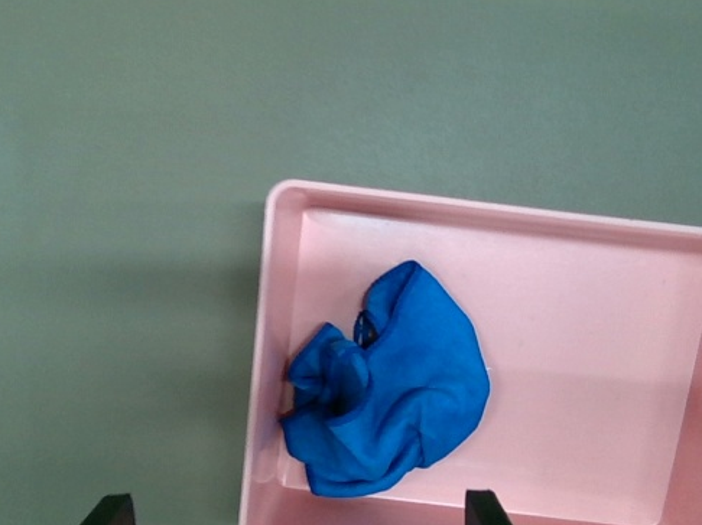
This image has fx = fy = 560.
depth of the surface at column 90, row 39: 39 centimetres
dist the surface at column 184, row 238 to the surface at column 497, row 54: 26 centimetres
depth at the surface at column 101, row 256: 41 centimetres
the surface at column 184, row 238 depth (from camera): 41 centimetres
camera depth of the surface at column 497, row 54: 40 centimetres
the surface at column 101, row 256 → the surface at column 358, row 163 length: 20 centimetres
